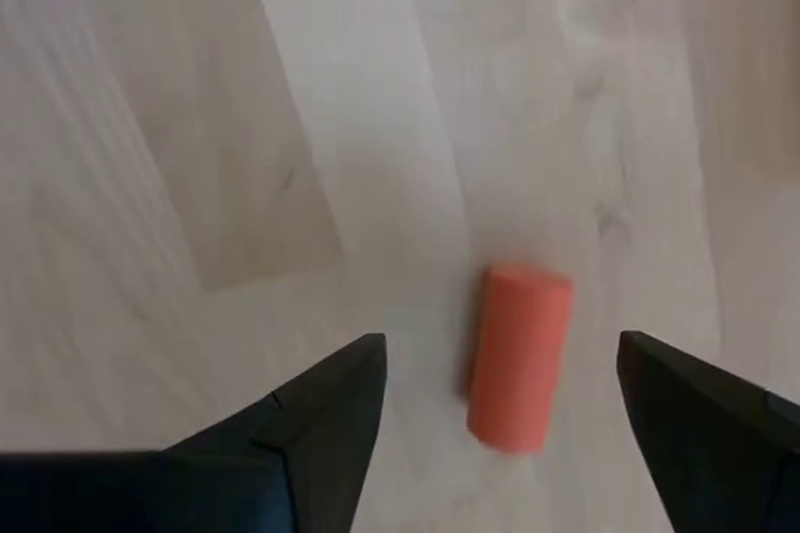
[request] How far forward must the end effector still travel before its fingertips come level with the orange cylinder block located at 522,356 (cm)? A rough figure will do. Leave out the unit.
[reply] 4
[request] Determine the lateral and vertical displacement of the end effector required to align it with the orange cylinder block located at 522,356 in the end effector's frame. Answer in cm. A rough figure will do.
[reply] 1 right, 3 down
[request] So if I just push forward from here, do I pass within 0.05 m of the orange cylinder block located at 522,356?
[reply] Yes
